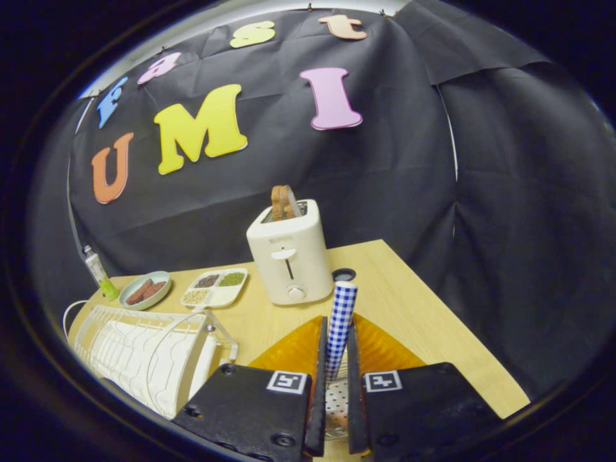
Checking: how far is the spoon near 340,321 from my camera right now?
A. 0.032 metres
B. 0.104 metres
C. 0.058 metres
B. 0.104 metres
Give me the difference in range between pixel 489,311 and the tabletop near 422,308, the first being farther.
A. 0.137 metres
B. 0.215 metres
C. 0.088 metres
B. 0.215 metres
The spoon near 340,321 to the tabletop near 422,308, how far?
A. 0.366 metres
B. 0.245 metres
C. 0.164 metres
B. 0.245 metres
